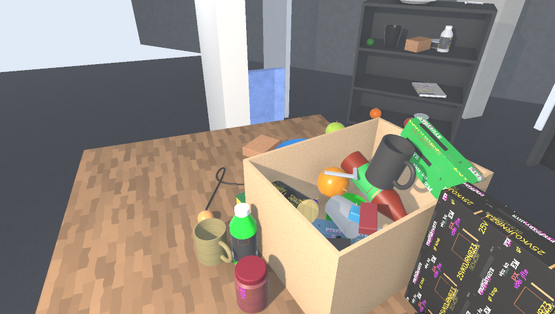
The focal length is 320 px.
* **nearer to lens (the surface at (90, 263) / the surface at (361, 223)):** surface at (361, 223)
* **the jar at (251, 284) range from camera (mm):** 564
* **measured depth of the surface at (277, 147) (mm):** 1109
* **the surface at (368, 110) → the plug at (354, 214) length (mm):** 1549
